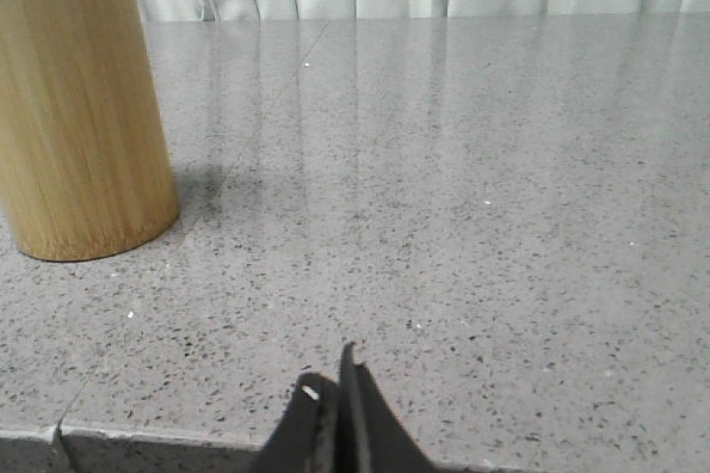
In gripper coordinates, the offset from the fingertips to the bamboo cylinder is 10.9 centimetres to the left, 3.7 centimetres up and 14.5 centimetres forward.
